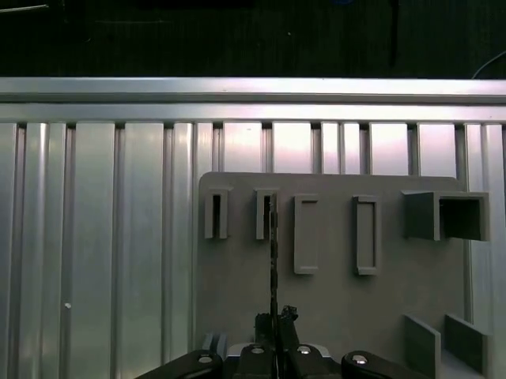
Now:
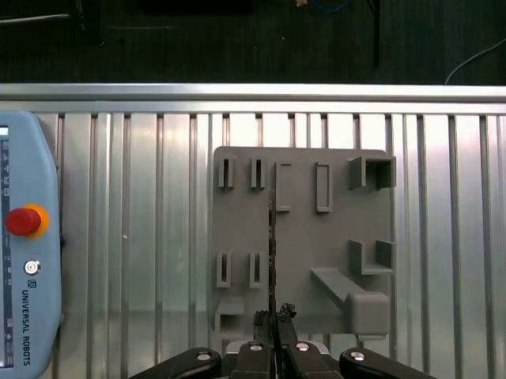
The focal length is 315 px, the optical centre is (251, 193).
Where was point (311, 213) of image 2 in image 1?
[346, 274]
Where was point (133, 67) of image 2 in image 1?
[122, 65]
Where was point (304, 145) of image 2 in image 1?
[335, 169]
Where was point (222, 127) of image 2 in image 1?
[212, 142]
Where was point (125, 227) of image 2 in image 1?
[66, 292]
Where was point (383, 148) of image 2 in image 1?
[454, 174]
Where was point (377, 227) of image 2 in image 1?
[447, 297]
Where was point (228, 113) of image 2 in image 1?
[222, 121]
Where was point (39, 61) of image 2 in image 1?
[17, 58]
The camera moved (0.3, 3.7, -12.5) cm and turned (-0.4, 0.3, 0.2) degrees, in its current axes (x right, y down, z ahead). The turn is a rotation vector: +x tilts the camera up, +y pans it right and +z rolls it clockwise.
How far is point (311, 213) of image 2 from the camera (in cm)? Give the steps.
Same point in image 1: (346, 274)
Lens distortion: small
Without the rotation = (346, 274) rotated by (0.4, -0.3, -0.2) degrees = (344, 271)
Shift in y = 271 - 213 = 58 px
Pixels from centre = 271 - 193 = 78 px
Depth = (focal length · move down - pixels from centre · move ahead) / shift = (315 · 3.7 - 78 · (-12.5)) / 58 = (1165.5 - (-975)) / 58 = 2140.5 / 58 = 36.9 cm
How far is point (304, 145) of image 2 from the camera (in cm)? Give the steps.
Same point in image 1: (335, 169)
Lens distortion: small
Without the rotation = (335, 169) rotated by (0.4, -0.3, -0.2) degrees = (333, 167)
Shift in x = 333 - 304 = 29 px
Pixels from centre = 333 - 251 = 82 px
Depth = (focal length · move right - pixels from centre · move ahead) / shift = (315 · 0.3 - 82 · (-12.5)) / 29 = (94.5 - (-1025)) / 29 = 1119.5 / 29 = 38.6 cm
